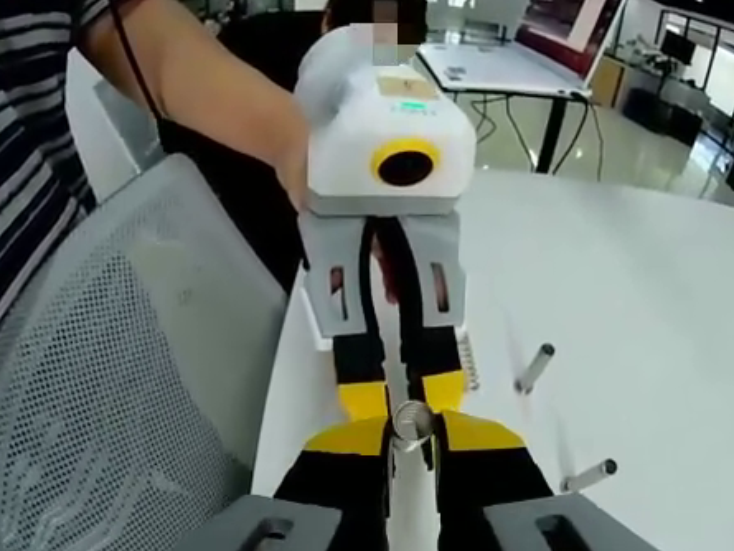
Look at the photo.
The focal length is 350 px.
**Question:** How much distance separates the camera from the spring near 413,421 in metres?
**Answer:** approx. 0.119 m

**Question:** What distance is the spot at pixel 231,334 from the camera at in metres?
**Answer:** approx. 0.266 m

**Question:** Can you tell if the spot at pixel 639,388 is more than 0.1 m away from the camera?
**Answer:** yes

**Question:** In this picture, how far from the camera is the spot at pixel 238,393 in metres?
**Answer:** approx. 0.258 m

